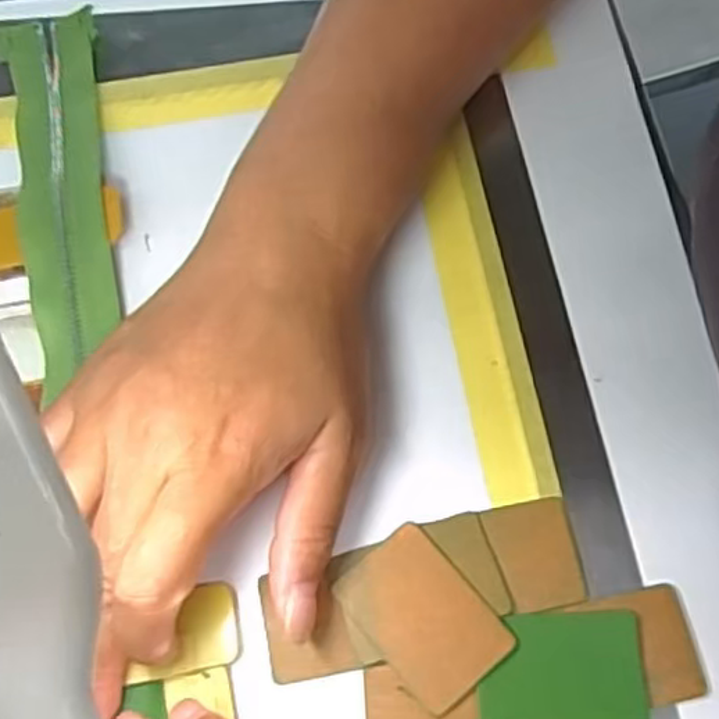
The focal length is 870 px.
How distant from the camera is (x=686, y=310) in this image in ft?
0.999

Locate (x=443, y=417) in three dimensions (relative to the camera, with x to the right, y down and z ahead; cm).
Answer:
(3.0, 2.0, 30.6)

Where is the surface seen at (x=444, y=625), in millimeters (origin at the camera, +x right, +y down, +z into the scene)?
(27, 83, 270)

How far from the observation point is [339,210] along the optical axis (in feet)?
0.933

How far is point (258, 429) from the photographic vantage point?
0.254 meters

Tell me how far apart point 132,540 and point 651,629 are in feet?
0.536

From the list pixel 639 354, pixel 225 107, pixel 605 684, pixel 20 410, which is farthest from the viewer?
pixel 225 107

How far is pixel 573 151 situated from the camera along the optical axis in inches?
13.34

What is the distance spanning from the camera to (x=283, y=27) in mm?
365

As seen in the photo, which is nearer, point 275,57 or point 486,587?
point 486,587

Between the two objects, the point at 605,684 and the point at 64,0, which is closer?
the point at 605,684

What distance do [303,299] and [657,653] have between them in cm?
15.8

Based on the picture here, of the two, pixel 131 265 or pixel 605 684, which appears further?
pixel 131 265

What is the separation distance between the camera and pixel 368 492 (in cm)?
29.5

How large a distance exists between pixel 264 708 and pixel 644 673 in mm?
119

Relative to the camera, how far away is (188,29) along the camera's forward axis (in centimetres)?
36.7

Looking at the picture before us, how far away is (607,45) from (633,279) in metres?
0.108

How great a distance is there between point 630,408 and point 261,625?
146mm

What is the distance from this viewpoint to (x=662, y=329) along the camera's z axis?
305 millimetres

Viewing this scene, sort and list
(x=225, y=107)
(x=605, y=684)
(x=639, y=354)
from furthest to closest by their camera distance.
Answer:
(x=225, y=107), (x=639, y=354), (x=605, y=684)

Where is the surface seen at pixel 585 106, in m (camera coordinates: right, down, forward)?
(0.090, -0.101, 0.347)

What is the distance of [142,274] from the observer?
12.91 inches
